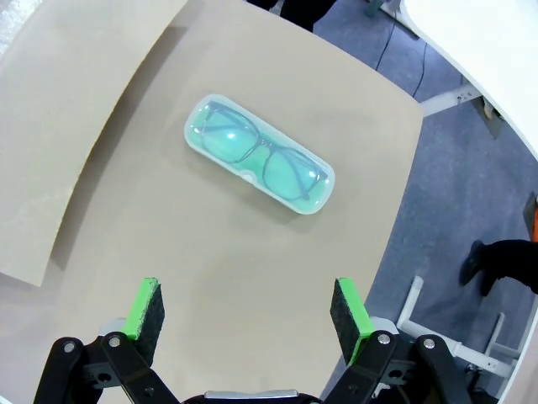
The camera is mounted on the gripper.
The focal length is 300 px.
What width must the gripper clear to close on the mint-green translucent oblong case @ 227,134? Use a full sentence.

Width-wise, the mint-green translucent oblong case @ 227,134 comes in at 0.060m.

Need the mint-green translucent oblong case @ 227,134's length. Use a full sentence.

A ruler laid along the mint-green translucent oblong case @ 227,134 would read about 0.161m.

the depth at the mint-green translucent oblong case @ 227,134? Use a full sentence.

In this image, the depth of the mint-green translucent oblong case @ 227,134 is roughly 0.289m.

